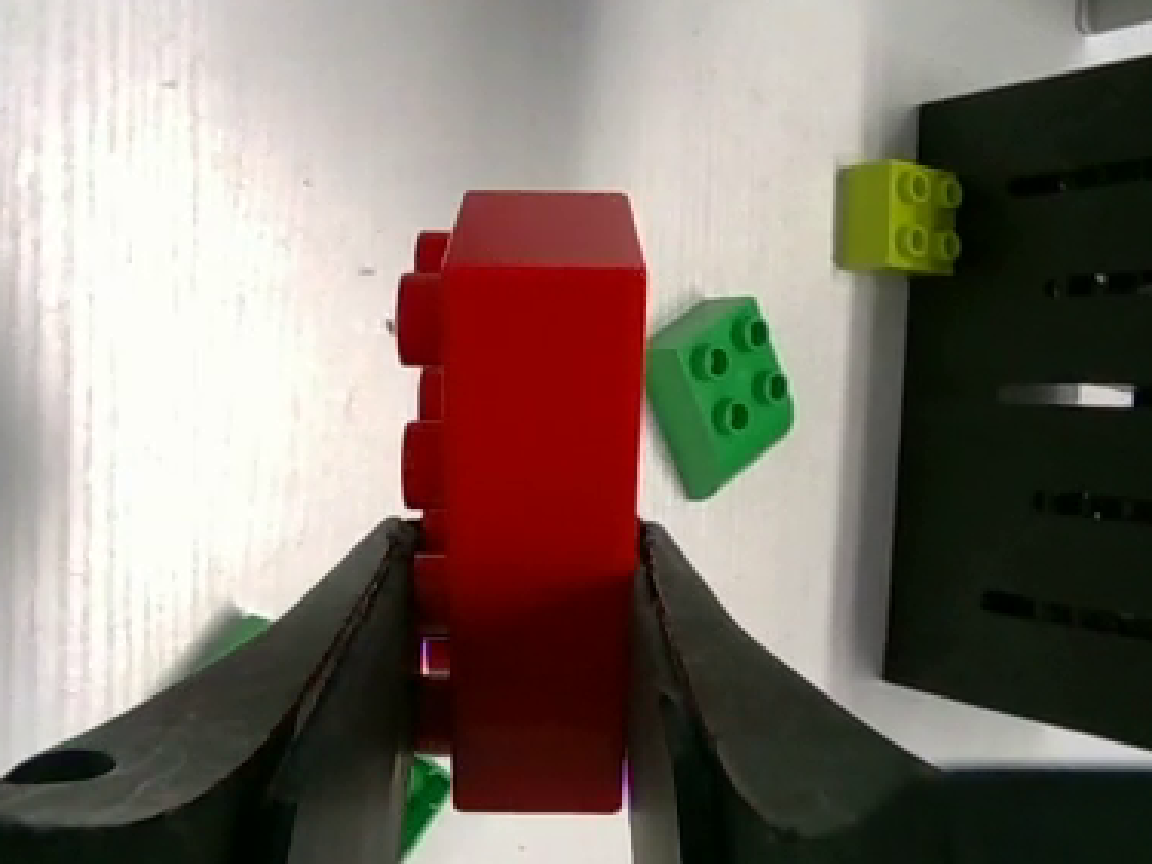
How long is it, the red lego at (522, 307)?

~2.6 inches.

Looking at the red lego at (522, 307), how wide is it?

~0.9 inches.

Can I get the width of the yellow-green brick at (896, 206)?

~1.4 inches.

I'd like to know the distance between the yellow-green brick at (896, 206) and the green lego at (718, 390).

~3.5 inches.

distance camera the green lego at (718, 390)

~12.5 inches.

